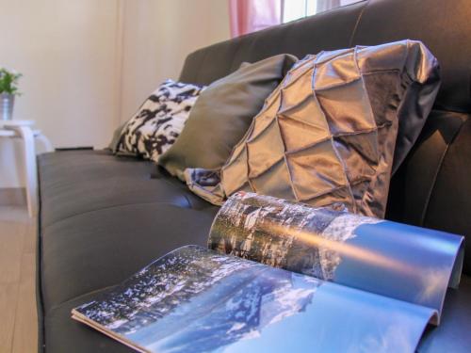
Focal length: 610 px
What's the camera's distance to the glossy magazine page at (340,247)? 782 mm
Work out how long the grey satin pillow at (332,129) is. 438 mm
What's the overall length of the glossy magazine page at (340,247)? 323 mm
